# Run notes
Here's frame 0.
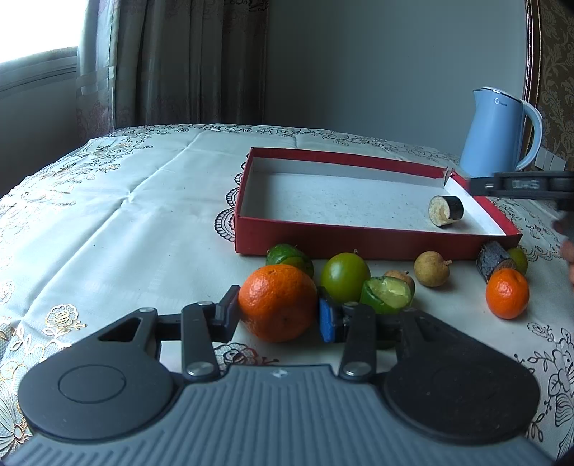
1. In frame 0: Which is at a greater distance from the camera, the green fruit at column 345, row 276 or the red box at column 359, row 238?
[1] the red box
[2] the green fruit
1
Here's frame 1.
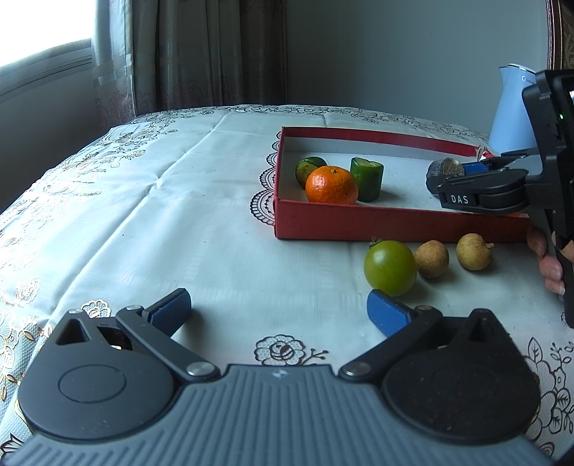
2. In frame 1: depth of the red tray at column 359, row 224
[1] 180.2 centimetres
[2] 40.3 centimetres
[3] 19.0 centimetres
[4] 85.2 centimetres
3
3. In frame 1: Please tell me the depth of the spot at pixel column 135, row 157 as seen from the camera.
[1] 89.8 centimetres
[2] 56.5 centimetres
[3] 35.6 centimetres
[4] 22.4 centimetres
3
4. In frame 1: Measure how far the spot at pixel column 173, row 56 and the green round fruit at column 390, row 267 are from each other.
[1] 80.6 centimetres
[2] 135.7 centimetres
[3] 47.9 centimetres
1
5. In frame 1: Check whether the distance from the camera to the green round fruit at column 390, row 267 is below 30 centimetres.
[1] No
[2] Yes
2
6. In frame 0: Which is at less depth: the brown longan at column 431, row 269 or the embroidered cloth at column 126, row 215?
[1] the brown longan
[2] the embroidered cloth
1
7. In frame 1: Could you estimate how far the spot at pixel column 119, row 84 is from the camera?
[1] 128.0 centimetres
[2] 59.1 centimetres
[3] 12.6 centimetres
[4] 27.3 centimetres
2
